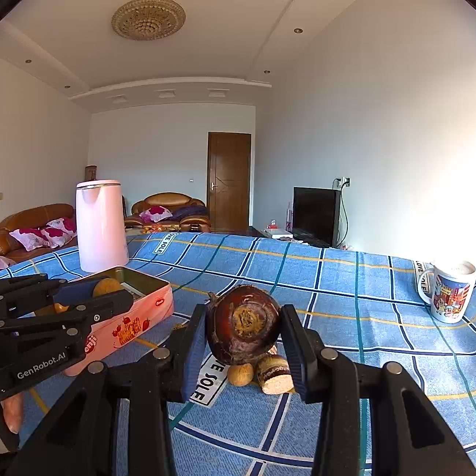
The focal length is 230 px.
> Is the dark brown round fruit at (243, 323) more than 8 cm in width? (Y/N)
N
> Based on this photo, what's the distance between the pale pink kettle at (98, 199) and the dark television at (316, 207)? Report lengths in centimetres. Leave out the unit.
169.0
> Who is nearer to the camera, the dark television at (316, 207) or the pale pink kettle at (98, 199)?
pale pink kettle
